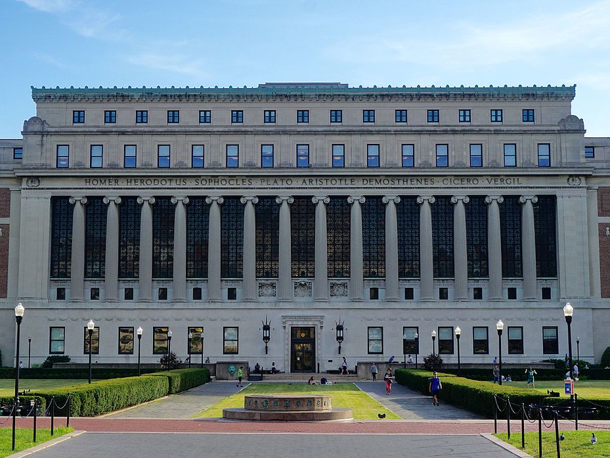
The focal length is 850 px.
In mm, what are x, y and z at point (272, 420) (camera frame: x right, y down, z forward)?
(-1363, 8122, 35936)

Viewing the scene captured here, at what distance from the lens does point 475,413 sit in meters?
40.6

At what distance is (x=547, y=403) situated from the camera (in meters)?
35.6

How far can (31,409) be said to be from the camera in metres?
35.9

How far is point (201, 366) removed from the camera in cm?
7499

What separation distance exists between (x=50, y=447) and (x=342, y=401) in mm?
23501

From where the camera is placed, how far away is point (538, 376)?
69147 millimetres

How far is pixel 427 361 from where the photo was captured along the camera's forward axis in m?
74.4

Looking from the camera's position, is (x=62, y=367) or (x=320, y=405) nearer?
(x=320, y=405)

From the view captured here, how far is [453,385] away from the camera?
45.8 metres

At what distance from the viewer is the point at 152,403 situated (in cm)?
4818

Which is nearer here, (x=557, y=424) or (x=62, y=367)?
(x=557, y=424)

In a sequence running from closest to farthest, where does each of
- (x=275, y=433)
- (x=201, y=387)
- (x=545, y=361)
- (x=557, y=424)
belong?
1. (x=557, y=424)
2. (x=275, y=433)
3. (x=201, y=387)
4. (x=545, y=361)

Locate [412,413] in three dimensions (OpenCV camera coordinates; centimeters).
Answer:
(516, 889, 4088)

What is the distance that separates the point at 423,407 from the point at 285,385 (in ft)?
73.9

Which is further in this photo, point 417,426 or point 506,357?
point 506,357

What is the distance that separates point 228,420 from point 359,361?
43118 millimetres

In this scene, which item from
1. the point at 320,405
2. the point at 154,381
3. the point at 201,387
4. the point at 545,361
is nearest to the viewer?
the point at 320,405

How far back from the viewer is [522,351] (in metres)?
79.9

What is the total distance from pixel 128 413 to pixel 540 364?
46.5 metres

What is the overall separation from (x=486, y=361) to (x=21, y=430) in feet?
186

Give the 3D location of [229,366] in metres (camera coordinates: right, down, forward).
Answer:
(-6.58, 12.02, 73.93)

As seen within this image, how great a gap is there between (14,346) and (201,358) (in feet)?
58.2
